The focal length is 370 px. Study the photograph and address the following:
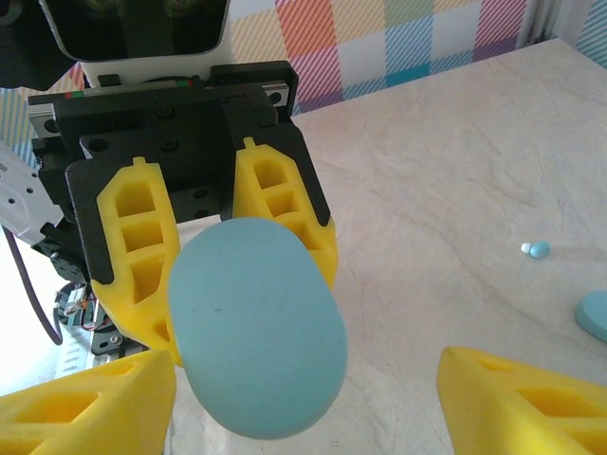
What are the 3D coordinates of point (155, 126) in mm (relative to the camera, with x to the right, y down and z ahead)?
(-50, -36, 129)

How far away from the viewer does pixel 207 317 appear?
0.091 meters

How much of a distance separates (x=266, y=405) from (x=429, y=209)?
0.444 meters

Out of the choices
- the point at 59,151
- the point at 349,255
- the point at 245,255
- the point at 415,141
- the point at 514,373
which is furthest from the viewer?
the point at 415,141

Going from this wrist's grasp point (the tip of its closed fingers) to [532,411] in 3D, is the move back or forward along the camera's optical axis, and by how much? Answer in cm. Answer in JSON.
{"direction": "back", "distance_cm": 3.2}

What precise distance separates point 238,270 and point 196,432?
1.148 ft

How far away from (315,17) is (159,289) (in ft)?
2.030

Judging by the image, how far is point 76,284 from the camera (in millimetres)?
512

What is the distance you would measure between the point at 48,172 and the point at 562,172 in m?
0.551

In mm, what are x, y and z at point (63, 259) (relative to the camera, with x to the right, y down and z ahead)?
(-250, 32, 391)

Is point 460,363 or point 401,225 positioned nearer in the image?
point 460,363

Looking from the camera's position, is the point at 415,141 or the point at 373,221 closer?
the point at 373,221

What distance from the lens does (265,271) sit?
3.86 inches

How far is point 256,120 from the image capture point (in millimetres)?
132

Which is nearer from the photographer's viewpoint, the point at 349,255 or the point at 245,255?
the point at 245,255

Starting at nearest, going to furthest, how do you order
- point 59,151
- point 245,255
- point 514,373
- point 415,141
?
point 514,373
point 245,255
point 59,151
point 415,141

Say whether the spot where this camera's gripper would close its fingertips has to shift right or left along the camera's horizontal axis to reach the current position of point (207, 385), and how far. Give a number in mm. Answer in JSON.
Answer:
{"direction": "left", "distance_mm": 22}

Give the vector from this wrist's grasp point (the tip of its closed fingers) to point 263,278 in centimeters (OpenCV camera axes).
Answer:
(-1.1, -2.2, 0.4)

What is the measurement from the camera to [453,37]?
0.681 meters

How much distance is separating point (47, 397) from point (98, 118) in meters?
0.084

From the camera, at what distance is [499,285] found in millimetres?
402

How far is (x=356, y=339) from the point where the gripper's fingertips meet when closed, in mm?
323

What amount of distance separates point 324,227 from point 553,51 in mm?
723

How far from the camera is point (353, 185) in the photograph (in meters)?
0.537

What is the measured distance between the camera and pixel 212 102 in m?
0.132

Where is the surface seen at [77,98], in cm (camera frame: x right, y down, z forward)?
(-7.0, -4.2, 11.7)

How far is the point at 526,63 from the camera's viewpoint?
62.3 cm
